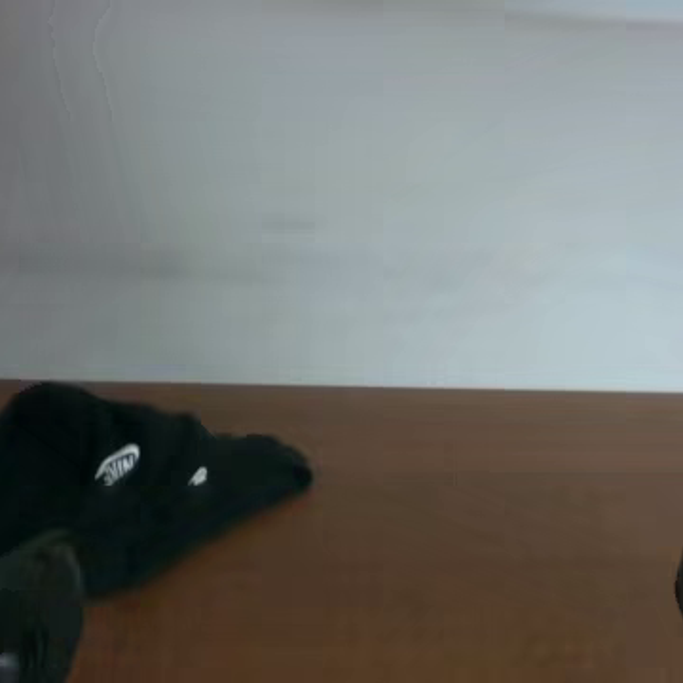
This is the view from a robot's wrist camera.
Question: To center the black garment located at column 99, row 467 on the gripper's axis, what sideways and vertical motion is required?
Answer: Left: 21.1 centimeters, then down: 21.1 centimeters.

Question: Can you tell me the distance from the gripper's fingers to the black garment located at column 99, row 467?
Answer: 42.1 centimeters.

